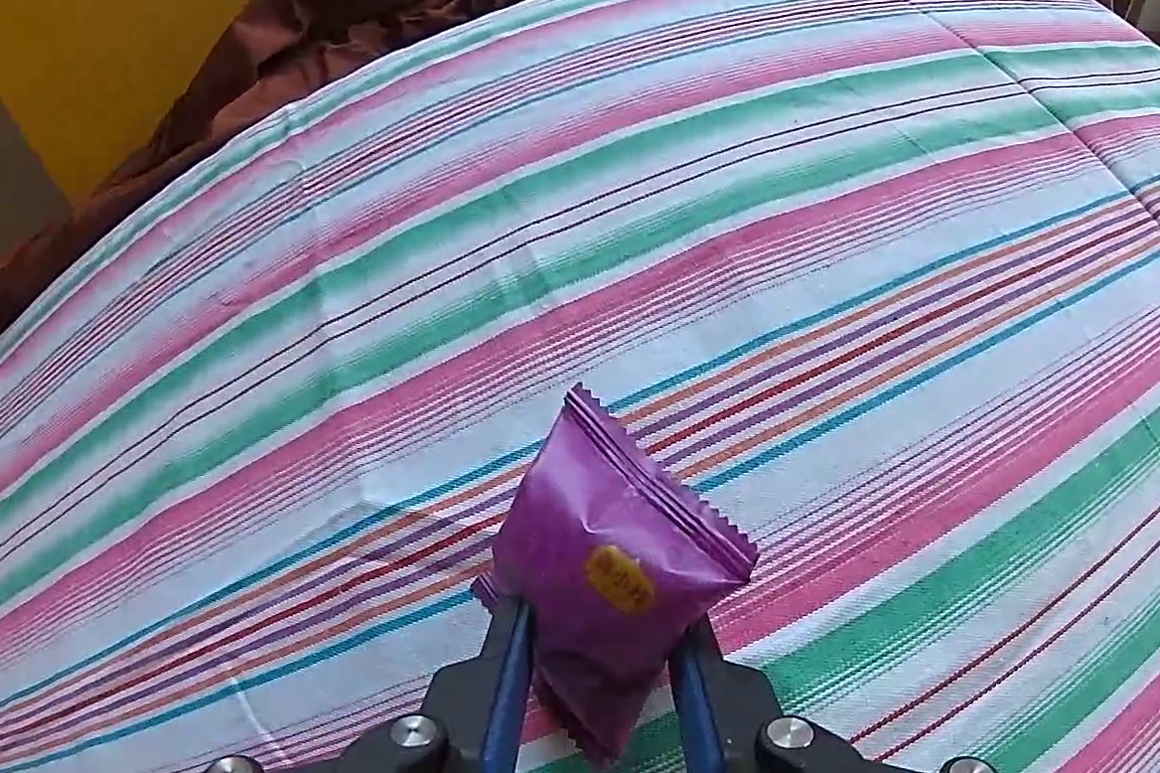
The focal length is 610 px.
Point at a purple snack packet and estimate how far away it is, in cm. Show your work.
Position in the image: (613, 550)
Opposite edges: (507, 515), (677, 641)
Apparent span = √((677 − 507)² + (641 − 515)²) = 212 px
Physical span ≈ 4.0 cm
Depth = focal length × physical span / apparent span = 610 × 4.0 / 212 = 11.5 cm
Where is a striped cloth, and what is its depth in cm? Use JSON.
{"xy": [889, 236], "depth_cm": 17.1}
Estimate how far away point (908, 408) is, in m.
0.148
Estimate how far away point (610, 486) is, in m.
0.115
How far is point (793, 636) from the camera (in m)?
0.130
